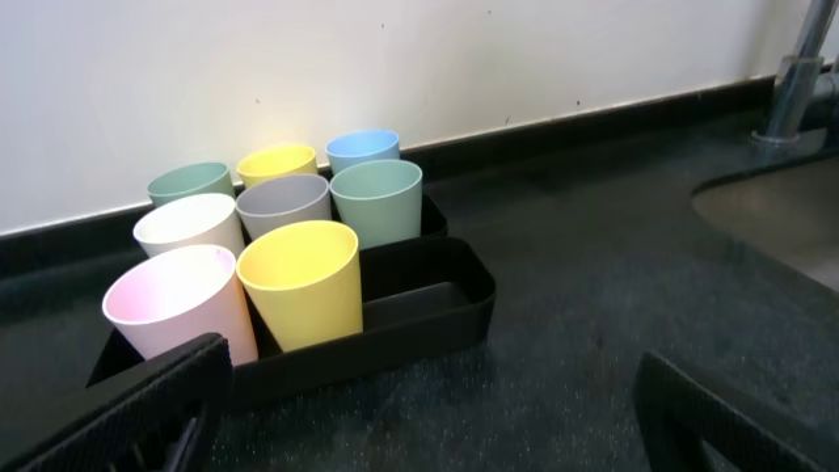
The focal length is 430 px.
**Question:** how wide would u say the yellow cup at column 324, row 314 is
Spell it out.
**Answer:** Six centimetres.

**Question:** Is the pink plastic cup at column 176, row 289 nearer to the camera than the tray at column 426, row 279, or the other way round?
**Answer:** The pink plastic cup.

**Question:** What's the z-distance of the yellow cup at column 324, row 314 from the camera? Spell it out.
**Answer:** Twenty-five centimetres.

